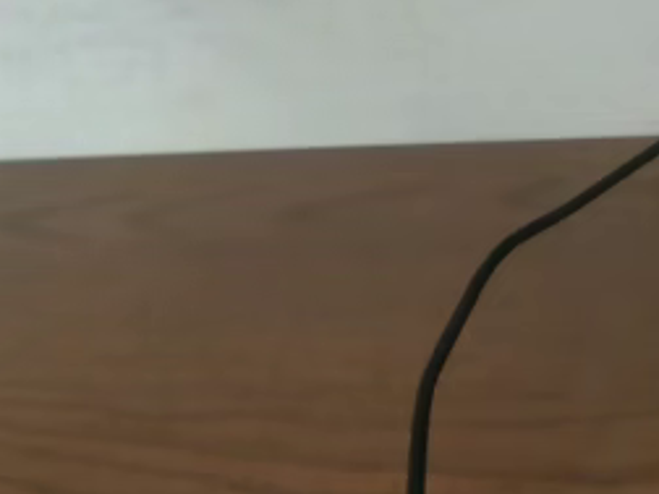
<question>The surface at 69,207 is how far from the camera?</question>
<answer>The surface at 69,207 sits about 59.9 cm away.</answer>
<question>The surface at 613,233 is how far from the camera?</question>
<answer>The surface at 613,233 sits about 47.0 cm away.</answer>
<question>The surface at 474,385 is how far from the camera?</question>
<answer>The surface at 474,385 sits about 37.4 cm away.</answer>
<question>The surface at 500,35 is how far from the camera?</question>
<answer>The surface at 500,35 sits about 58.0 cm away.</answer>
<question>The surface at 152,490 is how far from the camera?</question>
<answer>The surface at 152,490 sits about 34.6 cm away.</answer>
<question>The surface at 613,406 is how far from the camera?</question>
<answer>The surface at 613,406 sits about 34.9 cm away.</answer>
